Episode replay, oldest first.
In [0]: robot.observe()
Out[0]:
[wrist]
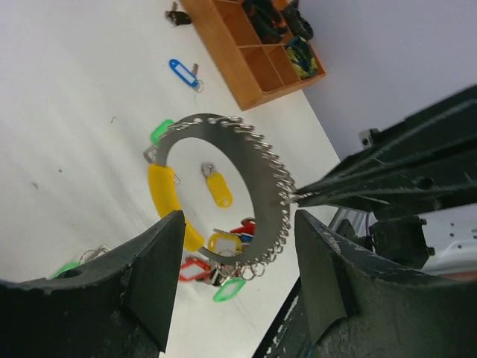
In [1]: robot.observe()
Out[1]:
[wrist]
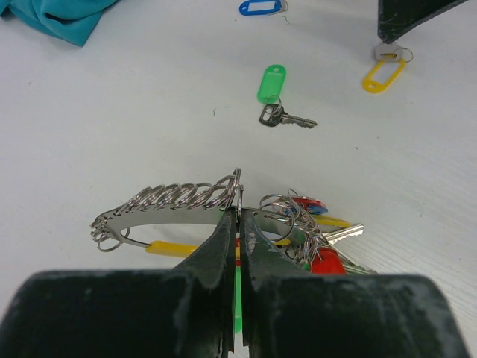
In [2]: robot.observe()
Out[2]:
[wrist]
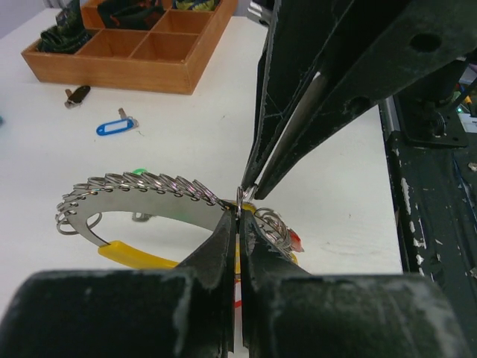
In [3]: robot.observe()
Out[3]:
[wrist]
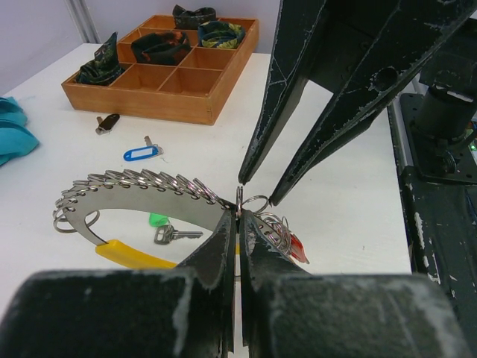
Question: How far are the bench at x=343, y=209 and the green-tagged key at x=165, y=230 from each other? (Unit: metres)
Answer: 0.202 m

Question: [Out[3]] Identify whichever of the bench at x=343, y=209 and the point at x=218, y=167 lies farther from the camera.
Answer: the point at x=218, y=167

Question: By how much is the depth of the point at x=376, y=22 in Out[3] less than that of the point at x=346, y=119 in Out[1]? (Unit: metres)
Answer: 0.137 m

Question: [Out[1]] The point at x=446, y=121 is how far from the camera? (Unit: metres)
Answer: 0.240 m

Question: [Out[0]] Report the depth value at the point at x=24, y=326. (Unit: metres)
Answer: 0.046 m

